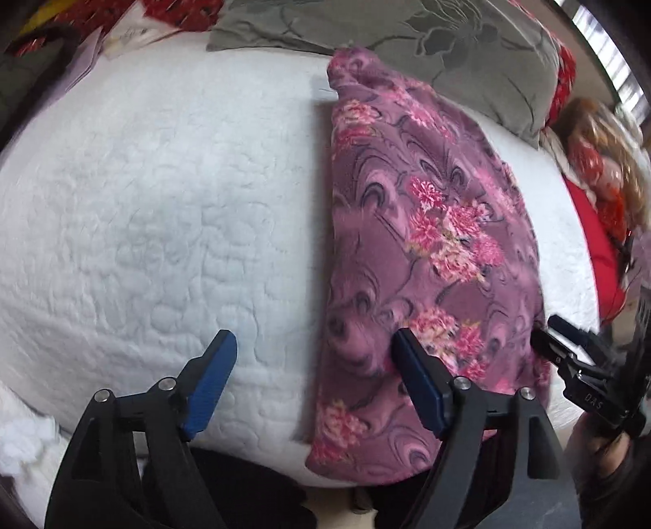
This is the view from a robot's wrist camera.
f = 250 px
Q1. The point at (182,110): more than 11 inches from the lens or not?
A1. No

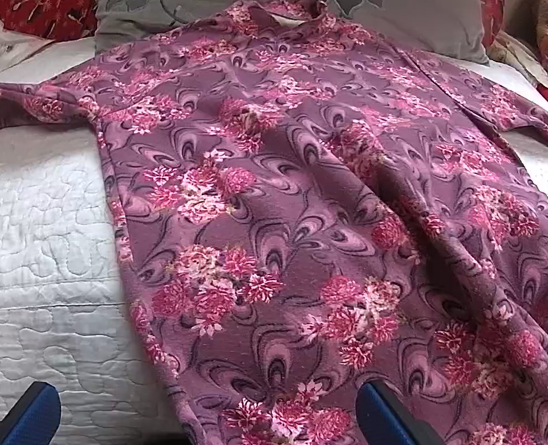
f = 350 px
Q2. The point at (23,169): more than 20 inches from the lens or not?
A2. No

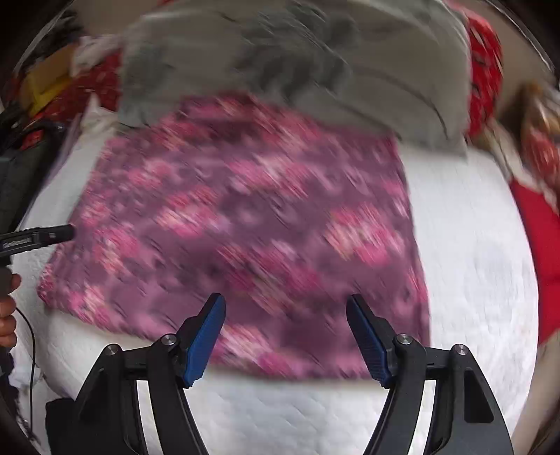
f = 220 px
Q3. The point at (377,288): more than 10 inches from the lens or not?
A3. No

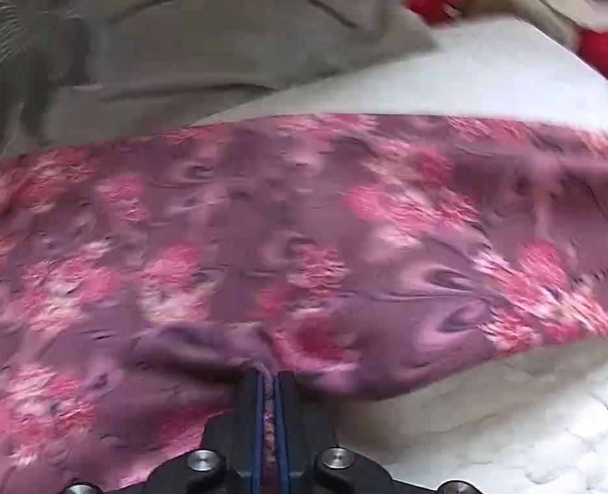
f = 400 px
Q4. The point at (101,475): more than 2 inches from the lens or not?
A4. Yes

